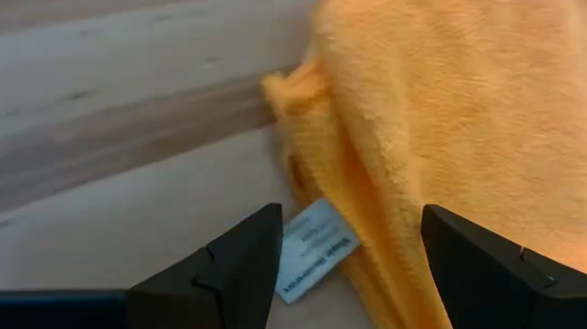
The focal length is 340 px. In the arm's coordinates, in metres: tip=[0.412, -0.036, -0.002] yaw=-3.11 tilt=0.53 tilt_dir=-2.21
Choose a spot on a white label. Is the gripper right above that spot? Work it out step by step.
White label: at (316, 248)
Going straight down, the gripper lands at: (357, 221)
Offset right in the picture ≈ -0.013 m
Offset up in the picture ≈ -0.009 m
Picture right, in the arm's axes = (cos(yaw), sin(yaw)) = (cos(-3.11), sin(-3.11)) = (-1.000, -0.032)
Picture up, in the arm's axes = (-sin(yaw), cos(yaw)) = (0.032, -1.000)
Move = offset right × picture right + offset up × picture up = -0.013 × (-1.000, -0.032) + (-0.009) × (0.032, -1.000) = (0.013, 0.009) m
Target = tip + move = (0.412, -0.036) + (0.013, 0.009) = (0.425, -0.027) m
Distance to move = √(0.013² + 0.009²) = 0.016 m
Lined up (within 0.02 m)? 0.016 < 0.02, so yes
